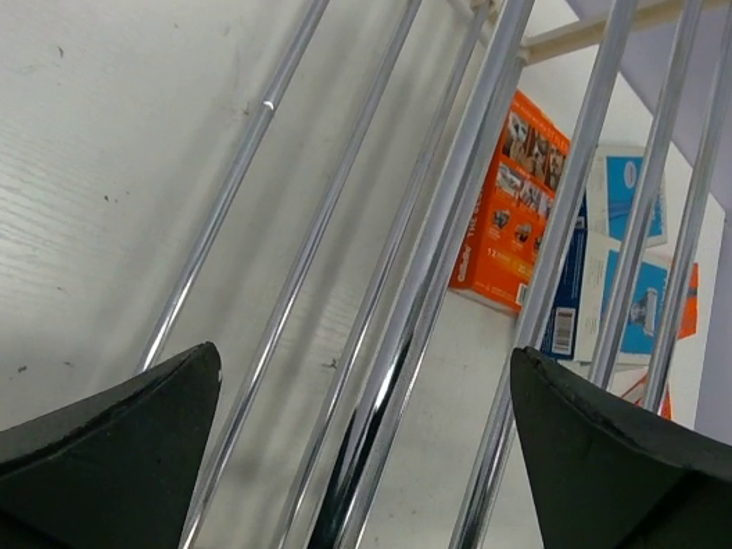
How far away from the viewer does the surface at <151, 332> sit, in cm?

28.7

Is the surface at <594, 31> more remote from the camera than the surface at <15, 86>? (Y/N)

Y

Checking: how far is the surface at <402, 315> from my camera right now, in cm?

17.5

66 cm — is the surface at <110, 384> closer than that to the camera? (Y/N)

Y

Please tell me the depth of the surface at <82, 239> as seen from the camera. I need it in cm.

26.6

